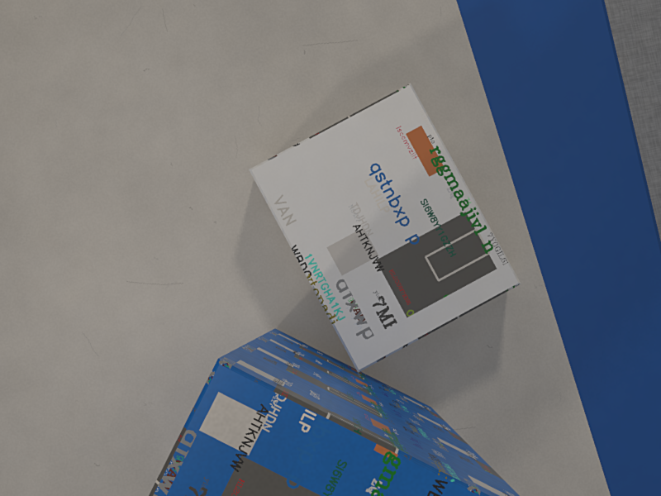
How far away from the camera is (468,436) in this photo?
36.7 cm

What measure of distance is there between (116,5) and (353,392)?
211mm

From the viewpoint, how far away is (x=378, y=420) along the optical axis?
20.9cm

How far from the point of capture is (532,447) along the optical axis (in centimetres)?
36.7

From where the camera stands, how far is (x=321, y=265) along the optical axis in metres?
0.34

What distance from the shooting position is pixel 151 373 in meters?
0.37

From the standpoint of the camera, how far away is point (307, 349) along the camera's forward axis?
1.114 ft

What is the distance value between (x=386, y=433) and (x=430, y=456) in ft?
0.03

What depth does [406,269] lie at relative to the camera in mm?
345

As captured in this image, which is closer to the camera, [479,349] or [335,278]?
[335,278]

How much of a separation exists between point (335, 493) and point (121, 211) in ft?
0.74

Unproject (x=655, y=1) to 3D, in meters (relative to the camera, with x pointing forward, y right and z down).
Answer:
(1.014, 0.363, -0.275)

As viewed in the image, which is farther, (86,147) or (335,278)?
(86,147)

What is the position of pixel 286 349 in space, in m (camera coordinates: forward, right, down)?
(0.285, -0.014, 0.032)

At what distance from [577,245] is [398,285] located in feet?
0.27

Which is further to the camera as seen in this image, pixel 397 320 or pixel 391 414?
pixel 397 320

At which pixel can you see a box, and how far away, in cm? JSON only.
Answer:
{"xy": [384, 227], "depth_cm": 34.6}

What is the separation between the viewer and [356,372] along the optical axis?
34.8 cm
